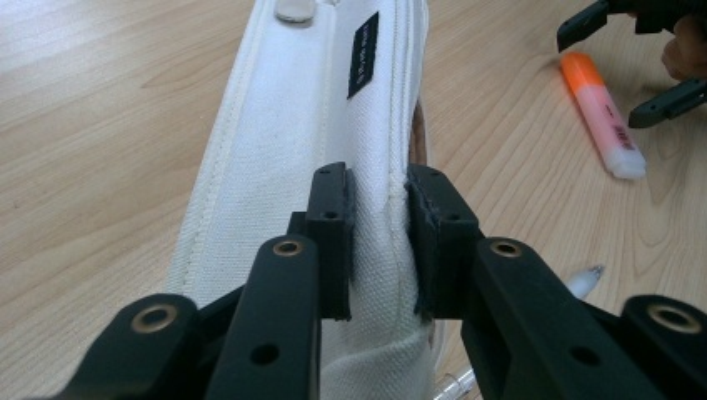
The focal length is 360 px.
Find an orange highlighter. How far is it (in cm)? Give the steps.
Pixel: (624, 162)
Opposite edges: (587, 124), (615, 109)
Apparent size = sqrt((615 - 587)^2 + (124 - 109)^2) = 32 px
True size: about 2.3 cm
Depth = focal length * true size / apparent size = 360 * 2.3 / 32 = 25.9 cm
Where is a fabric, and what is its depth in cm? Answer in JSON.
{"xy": [292, 127], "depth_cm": 19.9}
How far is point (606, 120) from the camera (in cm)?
26.7
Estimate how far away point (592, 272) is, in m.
0.204
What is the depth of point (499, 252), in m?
0.074
